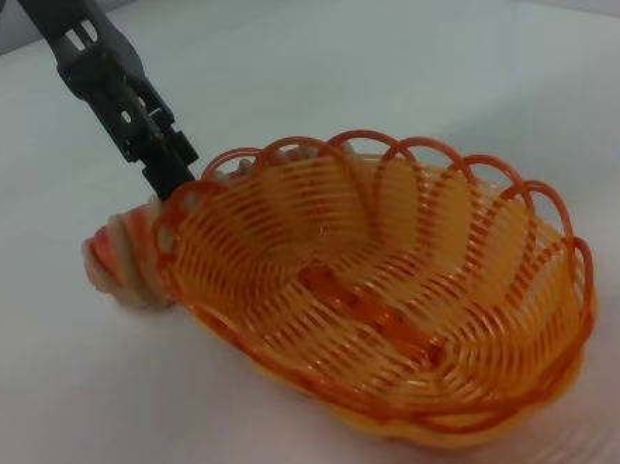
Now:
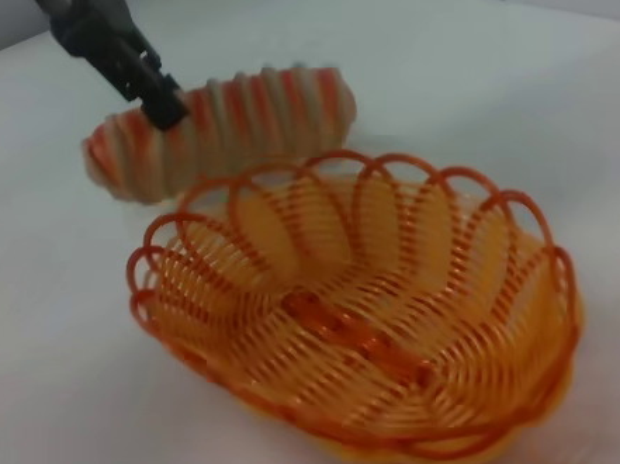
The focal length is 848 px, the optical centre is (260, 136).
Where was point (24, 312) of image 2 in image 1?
[39, 300]
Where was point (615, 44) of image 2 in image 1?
out of view
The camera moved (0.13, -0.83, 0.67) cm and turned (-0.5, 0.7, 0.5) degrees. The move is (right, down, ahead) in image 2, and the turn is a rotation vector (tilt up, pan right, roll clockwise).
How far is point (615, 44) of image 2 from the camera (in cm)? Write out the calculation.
In image 1: out of view, so can't triangulate
Depth: about 54.7 cm
